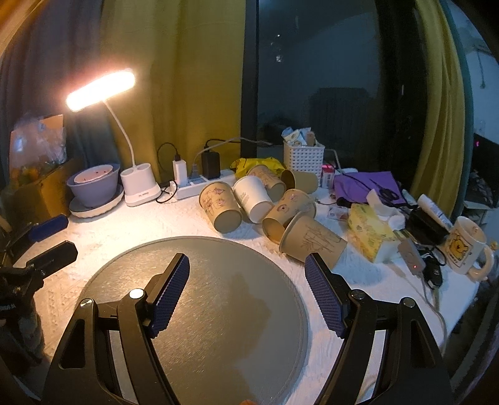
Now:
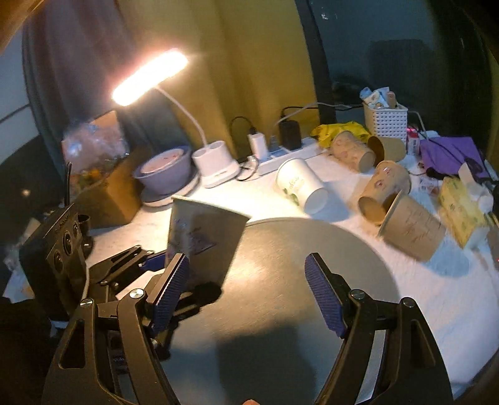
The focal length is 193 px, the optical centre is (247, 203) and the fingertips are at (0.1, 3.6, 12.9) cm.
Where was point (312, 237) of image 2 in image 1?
[221, 253]
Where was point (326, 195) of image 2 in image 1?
[238, 218]
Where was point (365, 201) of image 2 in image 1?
[268, 222]
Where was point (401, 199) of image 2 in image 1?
[300, 218]
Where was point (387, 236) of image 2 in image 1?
[288, 252]
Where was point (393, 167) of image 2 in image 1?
[298, 194]
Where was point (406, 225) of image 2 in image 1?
[304, 239]
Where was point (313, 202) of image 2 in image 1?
[222, 223]
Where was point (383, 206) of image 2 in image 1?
[284, 225]
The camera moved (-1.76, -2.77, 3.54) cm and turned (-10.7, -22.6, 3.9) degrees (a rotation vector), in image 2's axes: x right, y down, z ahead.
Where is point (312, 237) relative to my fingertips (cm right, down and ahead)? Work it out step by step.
Match in image 1: (221, 253)
Lens distortion: small
Without the rotation = (221, 253) rotated by (10.7, 22.6, -3.9) degrees = (301, 215)
Disparity in y = 215 - 237 = -22 px
Pixels from centre = 215 - 203 = 12 px
Depth = (focal length · move down - pixels from centre · move ahead) / disparity = (193 · (-2.77) - 12 · 3.54) / (-22) = (-534.61 - 42.48) / (-22) = -577.09 / (-22) = 26.2 cm
Right of the camera ≈ 9.4 cm
Down from the camera ≈ 4.8 cm
From the fingertips = (right, down, depth) - fingertips = (9.4, 4.8, 26.2) - (0.1, 3.6, 12.9) = (9.3, 1.2, 13.3) cm
Between the fingers? no
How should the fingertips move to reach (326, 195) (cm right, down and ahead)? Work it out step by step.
Match in image 1: (238, 218)
Lens distortion: too large to triangulate
Depth by eye ≈ 28.7 cm
Right of the camera ≈ 12.5 cm
Down from the camera ≈ -1.3 cm
From the fingertips = (right, down, depth) - fingertips = (12.5, -1.3, 28.7) - (0.1, 3.6, 12.9) = (12.4, -4.9, 15.8) cm
Between the fingers? no
